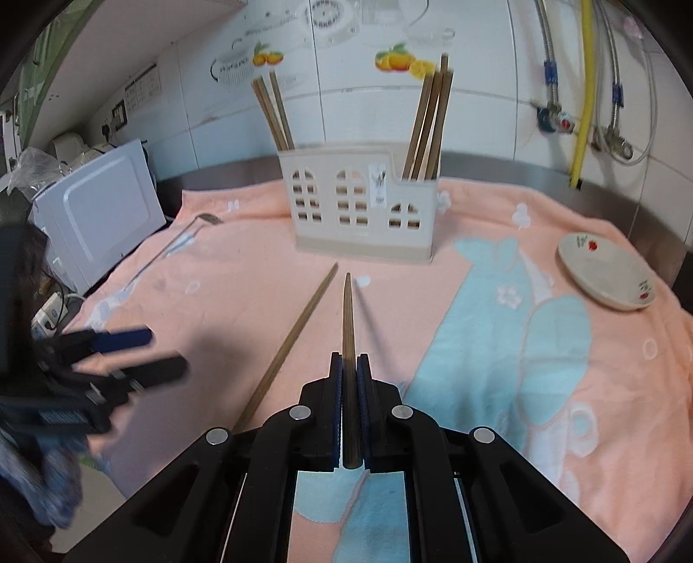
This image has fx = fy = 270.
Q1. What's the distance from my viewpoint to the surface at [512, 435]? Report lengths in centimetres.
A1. 14.9 cm

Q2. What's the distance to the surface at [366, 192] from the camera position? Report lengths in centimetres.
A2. 28.6 cm

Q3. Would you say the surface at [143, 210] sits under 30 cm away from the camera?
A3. no

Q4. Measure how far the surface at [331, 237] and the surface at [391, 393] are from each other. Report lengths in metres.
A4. 0.280 m

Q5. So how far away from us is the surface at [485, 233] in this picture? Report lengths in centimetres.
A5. 37.7 cm

